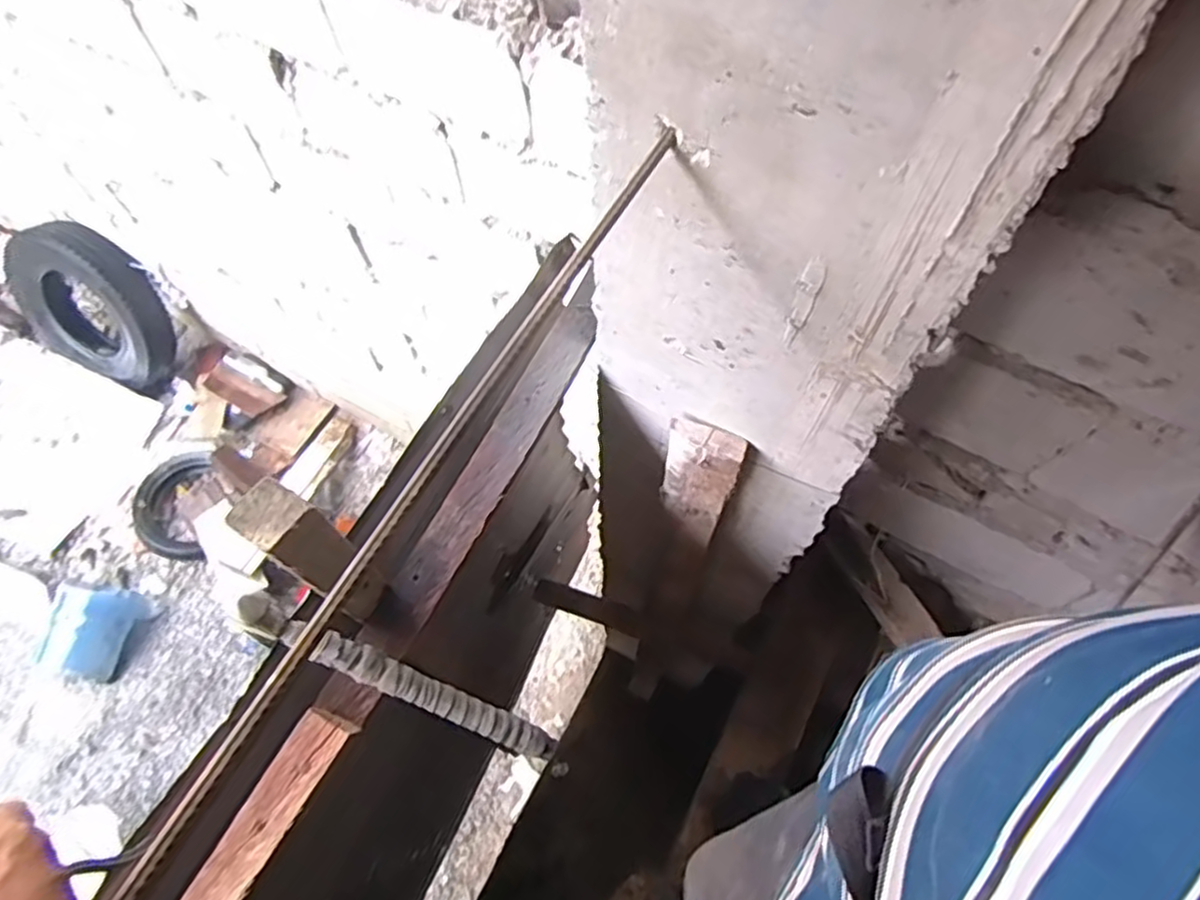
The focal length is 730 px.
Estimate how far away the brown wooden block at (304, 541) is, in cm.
60.1
